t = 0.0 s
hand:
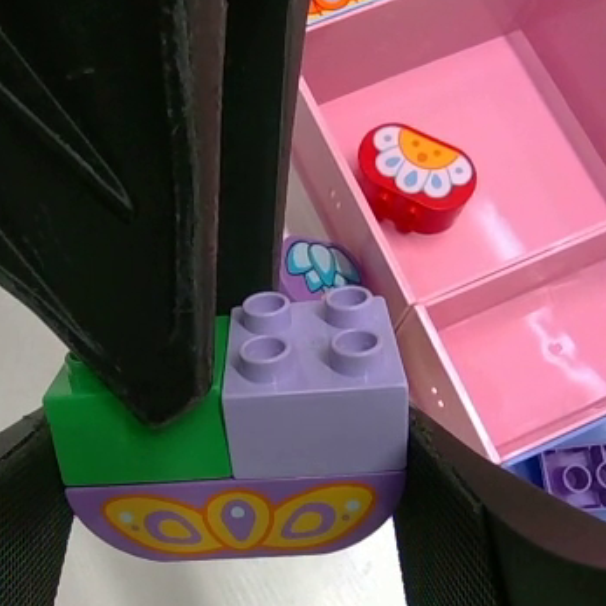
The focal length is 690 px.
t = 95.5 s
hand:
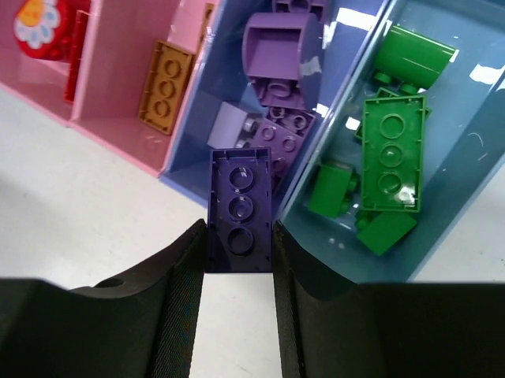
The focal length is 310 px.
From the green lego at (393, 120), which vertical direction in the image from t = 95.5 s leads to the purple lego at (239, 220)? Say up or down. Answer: Down
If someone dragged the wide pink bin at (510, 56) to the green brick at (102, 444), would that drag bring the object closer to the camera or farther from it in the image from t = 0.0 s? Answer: Closer
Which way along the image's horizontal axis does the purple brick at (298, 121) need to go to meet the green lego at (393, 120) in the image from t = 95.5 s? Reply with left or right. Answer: Right
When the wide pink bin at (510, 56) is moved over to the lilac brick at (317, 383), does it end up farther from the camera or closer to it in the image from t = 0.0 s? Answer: Closer
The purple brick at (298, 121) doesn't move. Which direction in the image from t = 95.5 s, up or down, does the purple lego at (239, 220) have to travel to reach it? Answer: Up
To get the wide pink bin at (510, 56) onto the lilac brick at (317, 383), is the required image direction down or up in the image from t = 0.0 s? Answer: Down
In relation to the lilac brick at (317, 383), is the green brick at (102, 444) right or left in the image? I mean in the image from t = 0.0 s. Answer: Left
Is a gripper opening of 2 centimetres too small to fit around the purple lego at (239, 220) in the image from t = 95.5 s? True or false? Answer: True
